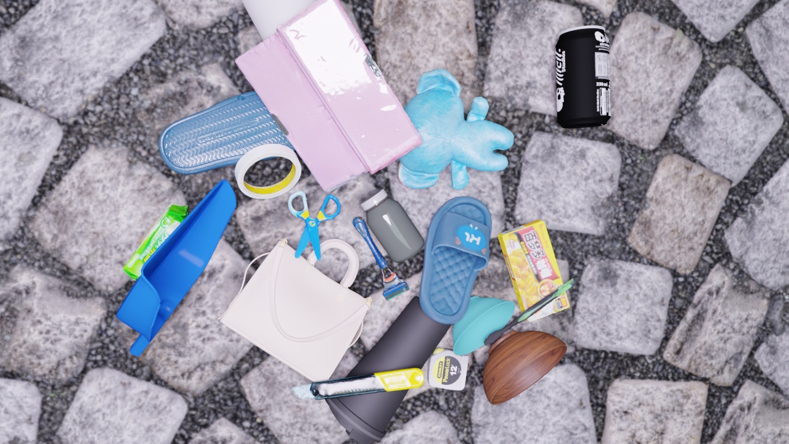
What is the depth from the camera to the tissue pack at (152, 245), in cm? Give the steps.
Edge pixels: (181, 205), (127, 274)
Actual span across the view ≈ 12.5 cm
Apparent span = √((181 − 127)² + (274 − 205)²) = 88 px
Focal length ≈ 570 px
Distance = focal length × actual span / apparent span = 570 × 12.5 / 88 = 81.0 cm
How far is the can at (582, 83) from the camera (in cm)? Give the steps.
Edge pixels: (581, 26), (583, 127)
Actual span across the view ≈ 15.8 cm
Apparent span = √((583 − 581)² + (127 − 26)²) = 101 px
Distance = focal length × actual span / apparent span = 570 × 15.8 / 101 = 89.2 cm
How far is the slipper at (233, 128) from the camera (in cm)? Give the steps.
Edge pixels: (159, 152), (274, 119)
Actual span across the view ≈ 17.4 cm
Apparent span = √((274 − 159)² + (152 − 119)²) = 120 px
Distance = focal length × actual span / apparent span = 570 × 17.4 / 120 = 82.7 cm
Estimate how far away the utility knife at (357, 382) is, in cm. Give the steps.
Edge pixels: (294, 393), (424, 376)
Actual span across the view ≈ 18.4 cm
Apparent span = √((424 − 294)² + (393 − 376)²) = 131 px
Distance = focal length × actual span / apparent span = 570 × 18.4 / 131 = 80.1 cm
